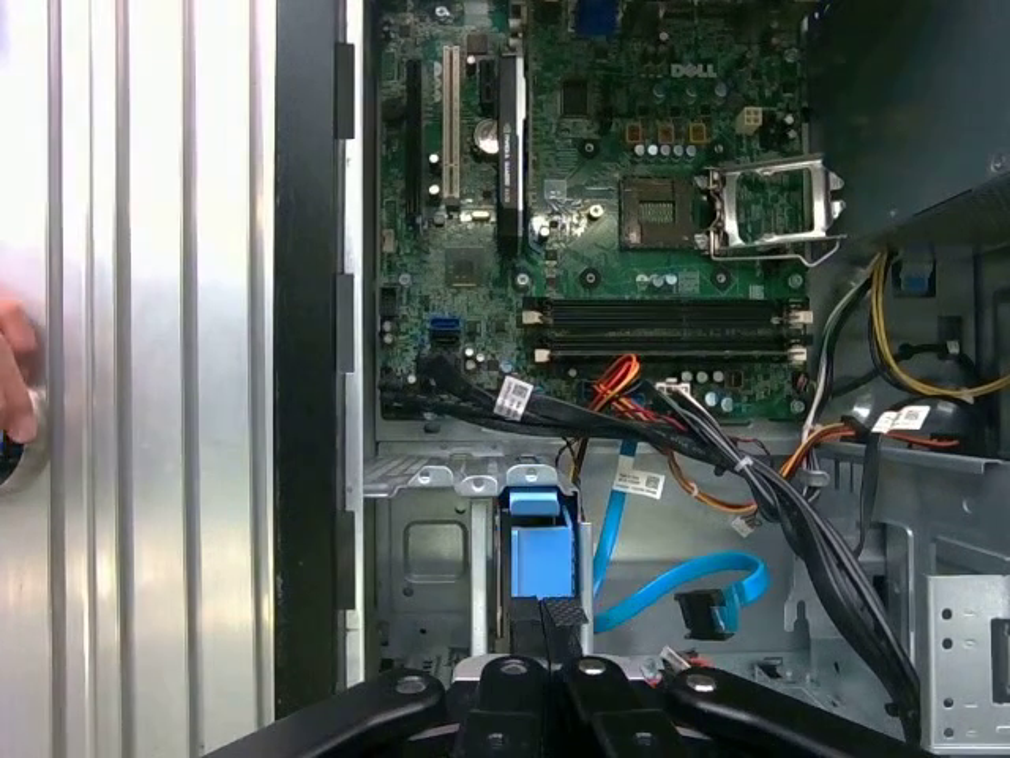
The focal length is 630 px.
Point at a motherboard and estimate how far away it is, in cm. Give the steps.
Location: (562, 138)
Endpoints: (379, 211), (813, 211)
Size in the image = 813 - 379 = 434 px
True size ≈ 24.6 cm
Distance = focal length · true size / size in the image = 630 · 24.6 / 434 = 35.7 cm
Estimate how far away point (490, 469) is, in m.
0.238
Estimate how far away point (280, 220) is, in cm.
19.7
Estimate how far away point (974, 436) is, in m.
0.307
